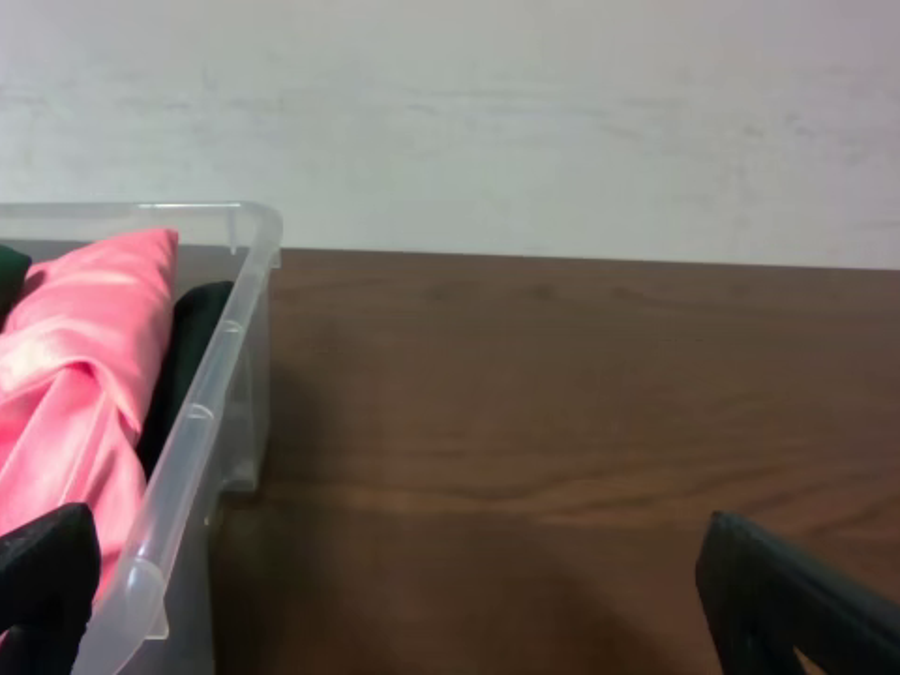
### The black garment at (201, 306) — how far ahead of the fingertips along the approach axis (inches)?
7.1

### How far to the side of the end effector does the black garment at (201, 306) lie (inches)? Use signs: + is right.
-3.5

### how far in front of the tool tip is the pink garment at (0, 439), along the approach
I need it in inches.
3.0

### how far sideways is the pink garment at (0, 439) from the tool tip
I need it in inches. Use signs: + is right.
-4.6

